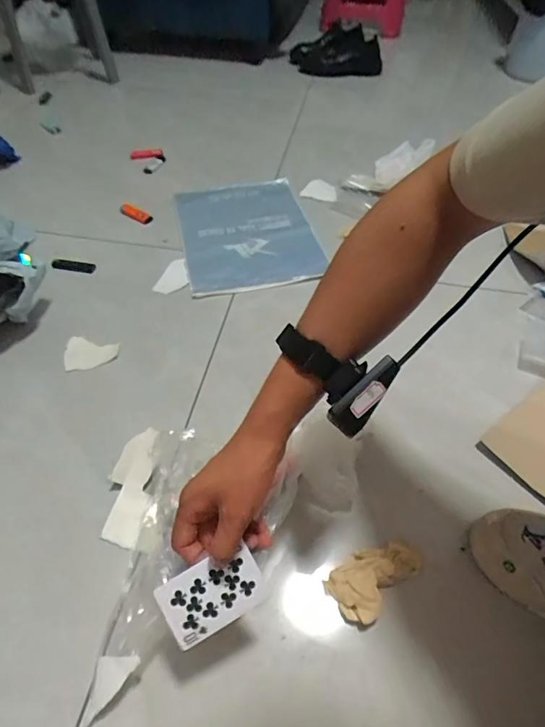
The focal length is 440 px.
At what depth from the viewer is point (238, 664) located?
42.7 centimetres

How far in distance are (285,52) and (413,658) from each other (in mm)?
2019

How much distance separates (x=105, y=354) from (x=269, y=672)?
474 mm

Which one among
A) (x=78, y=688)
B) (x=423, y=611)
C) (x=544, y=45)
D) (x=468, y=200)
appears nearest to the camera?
(x=468, y=200)

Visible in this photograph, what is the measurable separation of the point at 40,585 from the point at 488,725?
18.64 inches

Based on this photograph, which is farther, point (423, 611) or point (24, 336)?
point (24, 336)

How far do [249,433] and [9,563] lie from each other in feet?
1.132

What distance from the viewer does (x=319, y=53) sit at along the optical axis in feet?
5.035

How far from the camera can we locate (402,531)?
1.673 feet

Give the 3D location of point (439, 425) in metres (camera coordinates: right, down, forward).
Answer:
(0.230, 0.085, 0.606)

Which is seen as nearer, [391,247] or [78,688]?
[391,247]

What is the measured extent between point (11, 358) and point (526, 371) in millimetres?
786

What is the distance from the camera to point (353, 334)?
1.172 ft

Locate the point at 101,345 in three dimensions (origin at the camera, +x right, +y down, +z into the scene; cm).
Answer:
(-26.8, -2.9, 68.8)

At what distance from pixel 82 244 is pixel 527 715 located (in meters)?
0.955

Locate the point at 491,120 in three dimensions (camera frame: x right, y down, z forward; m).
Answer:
(0.147, -0.163, 0.294)

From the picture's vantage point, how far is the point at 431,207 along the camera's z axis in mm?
326

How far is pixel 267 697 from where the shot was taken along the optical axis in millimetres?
417

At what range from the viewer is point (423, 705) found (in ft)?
1.373

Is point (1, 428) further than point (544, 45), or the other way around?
point (544, 45)

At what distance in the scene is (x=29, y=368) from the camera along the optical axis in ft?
2.181

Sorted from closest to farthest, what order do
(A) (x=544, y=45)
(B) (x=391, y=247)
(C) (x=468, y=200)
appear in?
(C) (x=468, y=200)
(B) (x=391, y=247)
(A) (x=544, y=45)

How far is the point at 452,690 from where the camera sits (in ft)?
1.407
